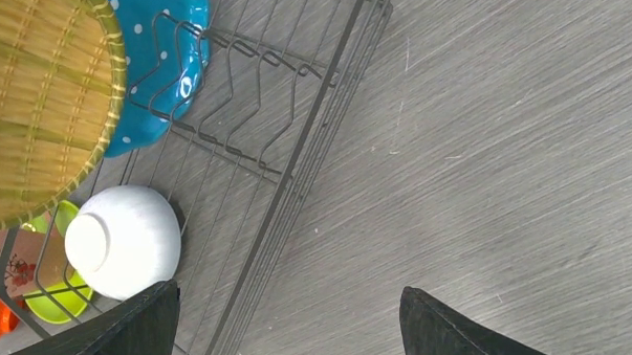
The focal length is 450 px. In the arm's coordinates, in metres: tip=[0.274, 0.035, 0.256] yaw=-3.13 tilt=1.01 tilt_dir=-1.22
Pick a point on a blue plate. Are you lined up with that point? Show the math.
Blue plate: at (164, 61)
Spot straight below the gripper: (433, 278)
Offset right in the image ≈ -0.234 m
Offset up in the image ≈ 0.202 m
Image right, in the arm's axes = (cos(yaw), sin(yaw)) = (cos(-3.13), sin(-3.13)) = (-1.000, -0.012)
Image up, in the arm's axes = (-sin(yaw), cos(yaw)) = (0.012, -1.000)
Move = offset right × image right + offset up × image up = -0.234 × (-1.000, -0.012) + 0.202 × (0.012, -1.000) = (0.236, -0.199) m
New position = tip + move = (0.274, 0.035) + (0.236, -0.199) = (0.510, -0.164) m
Length of the move = √(0.236² + (-0.199)²) = 0.309 m
Lined up (within 0.02 m)? 0.309 ≥ 0.02, so no
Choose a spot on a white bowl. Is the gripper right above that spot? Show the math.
White bowl: at (124, 233)
Spot straight below the gripper: (433, 278)
Offset right in the image ≈ -0.257 m
Offset up in the image ≈ 0.038 m
Image right, in the arm's axes = (cos(yaw), sin(yaw)) = (cos(-3.13), sin(-3.13)) = (-1.000, -0.012)
Image up, in the arm's axes = (-sin(yaw), cos(yaw)) = (0.012, -1.000)
Move = offset right × image right + offset up × image up = -0.257 × (-1.000, -0.012) + 0.038 × (0.012, -1.000) = (0.257, -0.035) m
New position = tip + move = (0.274, 0.035) + (0.257, -0.035) = (0.531, 0.000) m
Length of the move = √(0.257² + (-0.035)²) = 0.259 m
Lined up (within 0.02 m)? 0.259 ≥ 0.02, so no
